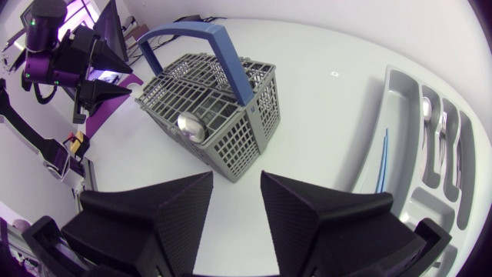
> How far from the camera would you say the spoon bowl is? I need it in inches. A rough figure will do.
7
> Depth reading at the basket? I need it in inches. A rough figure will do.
8
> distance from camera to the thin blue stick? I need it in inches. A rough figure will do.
8
